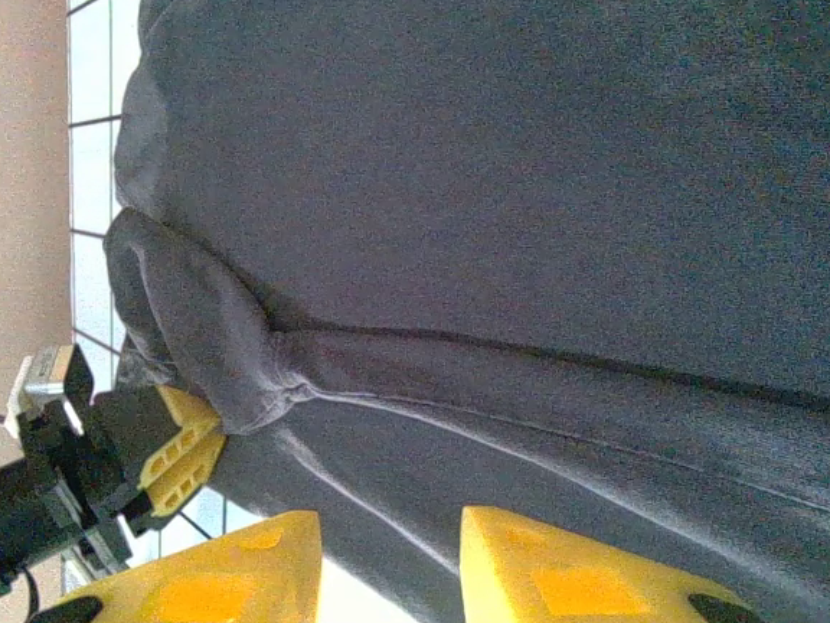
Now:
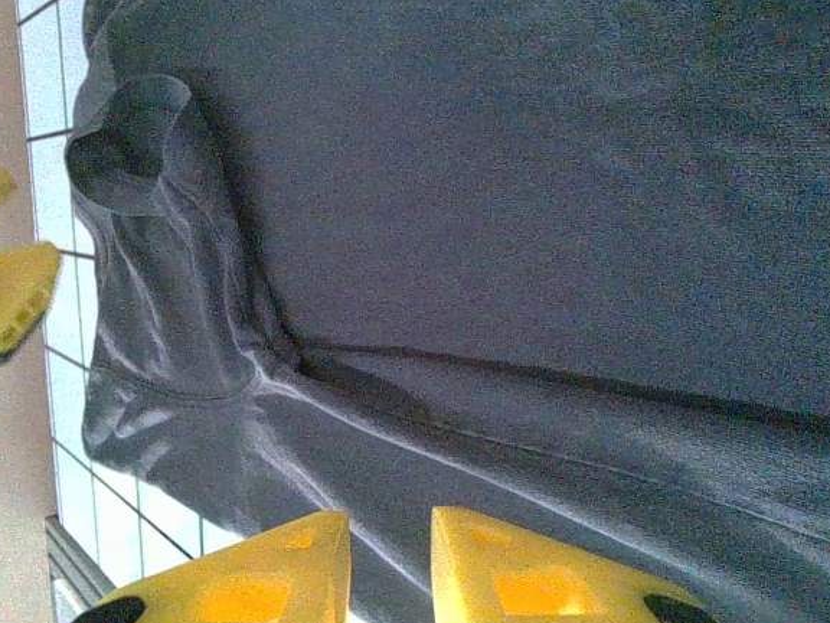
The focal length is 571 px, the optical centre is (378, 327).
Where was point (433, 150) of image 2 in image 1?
[489, 143]
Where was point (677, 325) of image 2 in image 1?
[729, 315]
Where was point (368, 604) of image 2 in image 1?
[397, 585]
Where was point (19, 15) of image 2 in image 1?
[69, 5]
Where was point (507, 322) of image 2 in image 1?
[555, 310]
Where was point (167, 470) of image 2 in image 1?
hidden
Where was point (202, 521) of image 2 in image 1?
[227, 505]
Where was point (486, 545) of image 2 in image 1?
on the gripper
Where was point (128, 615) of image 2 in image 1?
on the gripper
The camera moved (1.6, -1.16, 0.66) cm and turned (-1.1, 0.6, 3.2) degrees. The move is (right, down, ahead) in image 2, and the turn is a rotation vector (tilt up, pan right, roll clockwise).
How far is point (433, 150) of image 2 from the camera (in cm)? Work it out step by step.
Same point in image 1: (489, 143)
Lens distortion: small
With the camera's turn undone = (489, 143) rotated by (1.1, -0.6, -3.2) degrees = (473, 125)
Parallax in x = 473 − 433 = 40 px
Pixels from centre = 473 − 378 = 95 px
Depth = (focal length × move right − pixels from centre × move ahead) ÷ parallax = (571 × 1.6 − 95 × 0.66) ÷ 40 = (913.6 − 62.7) ÷ 40 = 850.9 ÷ 40 = 21.3 cm
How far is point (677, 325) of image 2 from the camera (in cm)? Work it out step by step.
Same point in image 1: (729, 315)
Lens distortion: small
With the camera's turn undone = (729, 315) rotated by (1.1, -0.6, -3.2) degrees = (720, 285)
Parallax in x = 720 − 677 = 43 px
Pixels from centre = 720 − 378 = 342 px
Depth = (focal length × move right − pixels from centre × move ahead) ÷ parallax = (571 × 1.6 − 342 × 0.66) ÷ 43 = (913.6 − 225.72) ÷ 43 = 687.88 ÷ 43 = 16.0 cm
